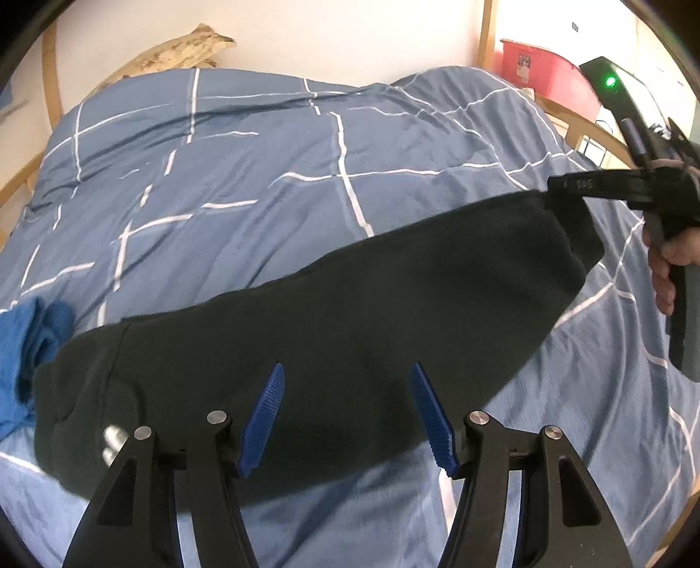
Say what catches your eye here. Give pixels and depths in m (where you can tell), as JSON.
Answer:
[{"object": "beige pillow", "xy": [180, 53]}, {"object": "blue cloth", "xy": [31, 350]}, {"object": "black pants", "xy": [333, 323], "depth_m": 0.168}]

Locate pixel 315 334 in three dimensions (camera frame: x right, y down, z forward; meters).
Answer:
(-0.019, 0.023, 0.164)

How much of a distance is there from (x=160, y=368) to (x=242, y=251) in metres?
0.152

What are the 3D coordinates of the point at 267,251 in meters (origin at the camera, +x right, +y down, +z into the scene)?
(-0.080, -0.046, 0.257)

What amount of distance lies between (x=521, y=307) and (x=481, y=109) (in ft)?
2.270

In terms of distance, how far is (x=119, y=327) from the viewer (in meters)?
0.143

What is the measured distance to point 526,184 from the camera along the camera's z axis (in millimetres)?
380

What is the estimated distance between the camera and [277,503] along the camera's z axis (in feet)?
0.424

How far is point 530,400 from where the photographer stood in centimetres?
16.6

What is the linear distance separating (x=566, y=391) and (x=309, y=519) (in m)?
0.223

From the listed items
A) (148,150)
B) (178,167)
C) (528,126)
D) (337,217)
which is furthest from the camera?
(528,126)

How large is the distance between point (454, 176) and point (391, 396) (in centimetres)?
35.7

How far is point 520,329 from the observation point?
0.533ft

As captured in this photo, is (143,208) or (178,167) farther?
(178,167)

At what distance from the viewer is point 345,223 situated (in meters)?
0.290

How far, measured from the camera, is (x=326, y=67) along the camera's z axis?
2.327 ft

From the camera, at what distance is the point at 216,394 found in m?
0.133

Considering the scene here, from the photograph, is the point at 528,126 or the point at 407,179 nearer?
the point at 407,179
